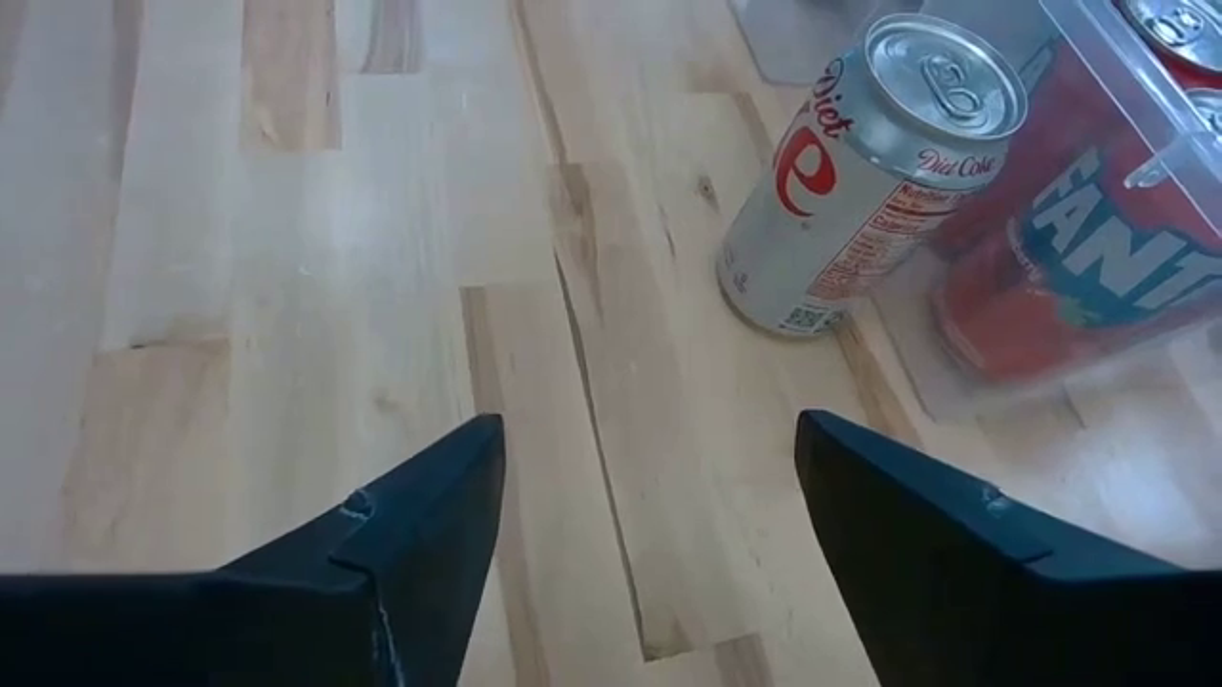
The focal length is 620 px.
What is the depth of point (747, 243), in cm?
25.6
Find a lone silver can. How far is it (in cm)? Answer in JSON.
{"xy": [869, 172], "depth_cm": 19.5}
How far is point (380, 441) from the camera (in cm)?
23.1
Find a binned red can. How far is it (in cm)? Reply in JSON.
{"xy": [1108, 239], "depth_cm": 21.3}
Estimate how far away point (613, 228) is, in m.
0.296
